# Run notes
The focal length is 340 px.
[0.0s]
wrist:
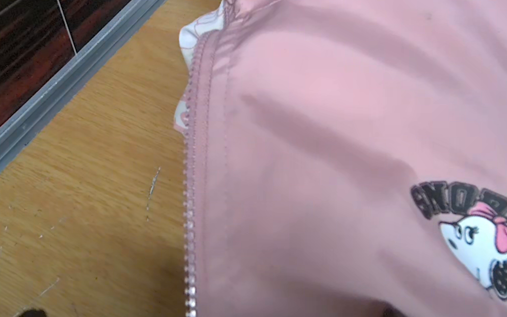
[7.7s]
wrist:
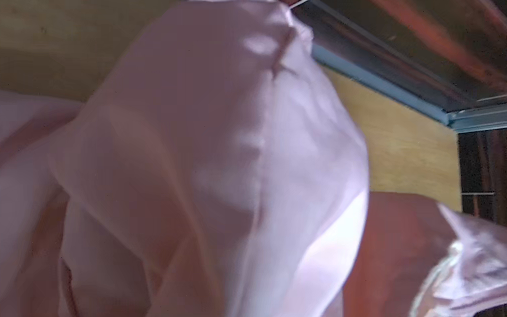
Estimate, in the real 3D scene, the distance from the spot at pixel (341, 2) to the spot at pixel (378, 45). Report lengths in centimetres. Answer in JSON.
{"result_cm": 11.7}

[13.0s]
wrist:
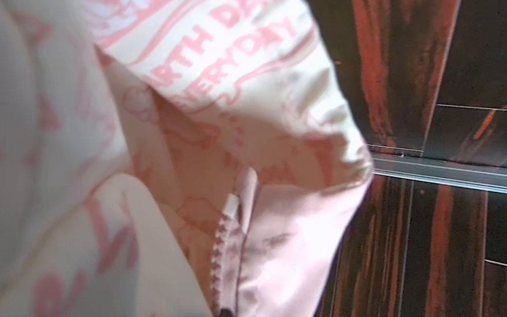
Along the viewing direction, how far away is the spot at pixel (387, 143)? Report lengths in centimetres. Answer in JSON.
{"result_cm": 62.9}

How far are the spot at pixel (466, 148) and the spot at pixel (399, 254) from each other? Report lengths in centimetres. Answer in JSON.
{"result_cm": 21.8}

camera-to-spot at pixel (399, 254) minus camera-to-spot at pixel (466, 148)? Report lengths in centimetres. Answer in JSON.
{"result_cm": 11.5}

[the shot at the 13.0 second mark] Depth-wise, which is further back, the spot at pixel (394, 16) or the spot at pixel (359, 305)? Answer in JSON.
{"result": "spot at pixel (359, 305)"}

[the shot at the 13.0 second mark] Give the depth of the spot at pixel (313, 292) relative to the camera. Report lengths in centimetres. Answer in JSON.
{"result_cm": 14.3}

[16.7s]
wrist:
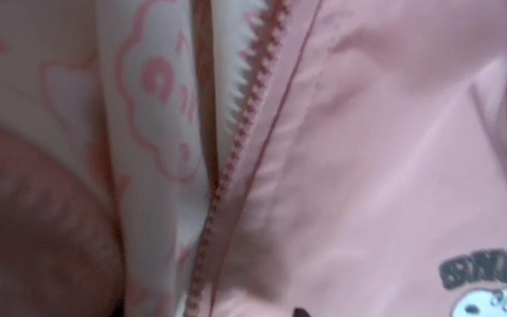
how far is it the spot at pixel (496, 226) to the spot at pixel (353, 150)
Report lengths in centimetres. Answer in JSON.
{"result_cm": 6.8}

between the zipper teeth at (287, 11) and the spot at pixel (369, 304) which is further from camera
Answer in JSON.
{"result": "spot at pixel (369, 304)"}

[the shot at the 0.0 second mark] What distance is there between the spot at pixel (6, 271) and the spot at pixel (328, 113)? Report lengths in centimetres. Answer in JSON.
{"result_cm": 18.3}

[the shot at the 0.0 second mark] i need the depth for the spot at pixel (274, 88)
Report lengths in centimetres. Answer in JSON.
{"result_cm": 12.8}

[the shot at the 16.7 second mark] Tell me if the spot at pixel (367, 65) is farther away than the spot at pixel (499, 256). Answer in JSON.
{"result": false}

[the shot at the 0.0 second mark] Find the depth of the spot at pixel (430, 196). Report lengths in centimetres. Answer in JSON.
{"result_cm": 14.9}

